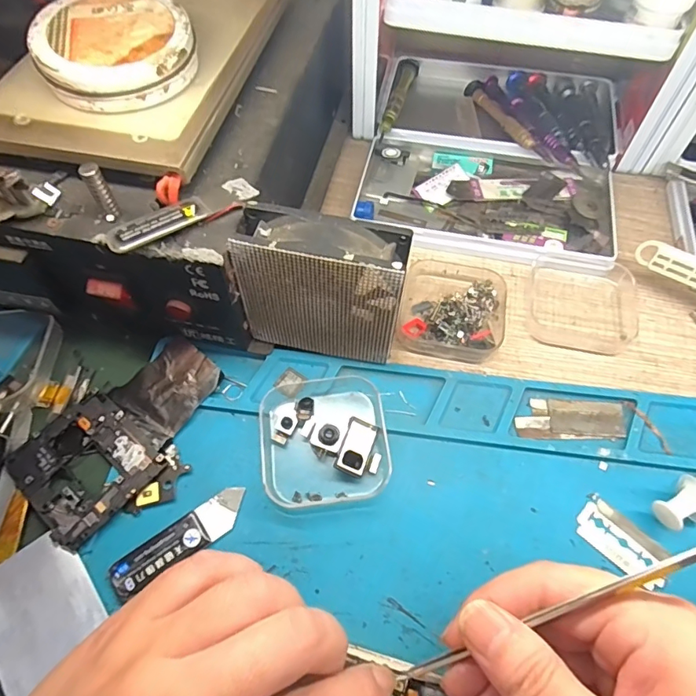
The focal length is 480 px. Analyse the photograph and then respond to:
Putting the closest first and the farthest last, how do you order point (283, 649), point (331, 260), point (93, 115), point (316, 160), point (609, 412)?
point (283, 649) < point (331, 260) < point (93, 115) < point (609, 412) < point (316, 160)

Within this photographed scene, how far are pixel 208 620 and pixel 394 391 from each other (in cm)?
14.8

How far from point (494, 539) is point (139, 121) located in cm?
26.5

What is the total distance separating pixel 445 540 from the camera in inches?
9.10

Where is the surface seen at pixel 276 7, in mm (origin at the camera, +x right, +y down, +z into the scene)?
(-43, -208, 292)

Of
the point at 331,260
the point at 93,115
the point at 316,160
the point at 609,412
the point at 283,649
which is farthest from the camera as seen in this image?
the point at 316,160

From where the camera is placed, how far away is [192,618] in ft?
0.53

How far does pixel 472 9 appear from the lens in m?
0.30

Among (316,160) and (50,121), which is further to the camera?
(316,160)

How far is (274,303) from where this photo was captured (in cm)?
24.6

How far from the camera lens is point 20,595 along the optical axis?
216 mm

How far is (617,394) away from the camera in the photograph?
26.3 cm

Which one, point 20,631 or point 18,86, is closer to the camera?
point 20,631

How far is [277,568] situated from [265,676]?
2.94 inches

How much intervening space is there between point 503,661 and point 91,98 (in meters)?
0.29

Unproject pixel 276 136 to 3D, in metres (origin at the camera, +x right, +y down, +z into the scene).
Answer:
(-0.038, -0.114, 0.257)

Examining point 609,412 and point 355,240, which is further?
point 609,412

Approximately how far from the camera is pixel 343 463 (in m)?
0.24

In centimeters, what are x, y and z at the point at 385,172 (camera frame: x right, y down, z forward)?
(2.9, -13.5, 36.7)

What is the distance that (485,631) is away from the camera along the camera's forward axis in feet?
0.55

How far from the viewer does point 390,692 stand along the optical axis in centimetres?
18.9

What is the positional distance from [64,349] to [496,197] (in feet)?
0.99

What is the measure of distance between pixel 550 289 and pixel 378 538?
0.19m
